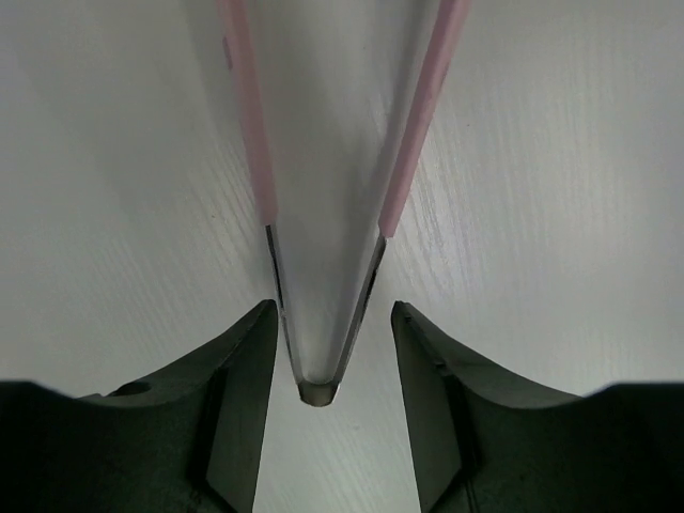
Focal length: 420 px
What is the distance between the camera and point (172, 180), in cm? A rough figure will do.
about 16 centimetres
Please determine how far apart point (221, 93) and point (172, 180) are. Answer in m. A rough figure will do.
about 0.04 metres
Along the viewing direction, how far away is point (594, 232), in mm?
about 172 millimetres
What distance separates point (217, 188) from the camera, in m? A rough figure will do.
about 0.16 metres
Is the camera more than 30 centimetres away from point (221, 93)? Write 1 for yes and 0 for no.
0
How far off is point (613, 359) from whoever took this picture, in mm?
about 196 millimetres
